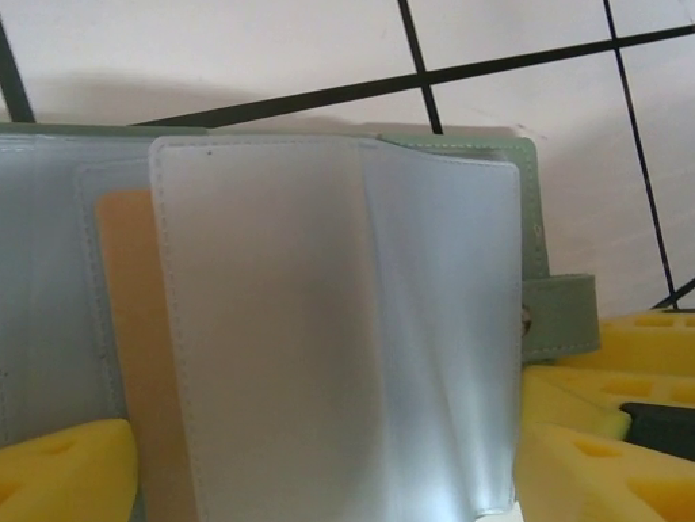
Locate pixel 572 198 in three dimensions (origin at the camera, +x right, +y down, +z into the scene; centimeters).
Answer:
(7.5, -2.1, 18.3)

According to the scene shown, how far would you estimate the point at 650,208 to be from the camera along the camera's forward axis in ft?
0.689

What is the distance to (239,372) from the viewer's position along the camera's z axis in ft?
0.330

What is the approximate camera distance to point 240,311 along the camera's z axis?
3.93 inches

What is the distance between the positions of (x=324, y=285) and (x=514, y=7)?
0.393ft

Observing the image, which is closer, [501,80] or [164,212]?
[164,212]

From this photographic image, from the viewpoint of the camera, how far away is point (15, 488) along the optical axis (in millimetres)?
69

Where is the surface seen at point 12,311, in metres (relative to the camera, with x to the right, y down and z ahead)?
(-0.056, 0.008, 0.086)

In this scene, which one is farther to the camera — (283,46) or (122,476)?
(283,46)

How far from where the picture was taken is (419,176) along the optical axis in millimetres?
128

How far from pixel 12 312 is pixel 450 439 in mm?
97

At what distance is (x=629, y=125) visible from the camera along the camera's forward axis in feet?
0.668

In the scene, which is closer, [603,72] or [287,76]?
[287,76]

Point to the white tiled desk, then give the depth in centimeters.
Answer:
[226,19], 11.7 centimeters

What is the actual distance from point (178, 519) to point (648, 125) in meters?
0.211

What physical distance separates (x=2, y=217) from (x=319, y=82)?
2.99 inches

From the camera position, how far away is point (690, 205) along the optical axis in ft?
0.740

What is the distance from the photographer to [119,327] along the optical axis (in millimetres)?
91
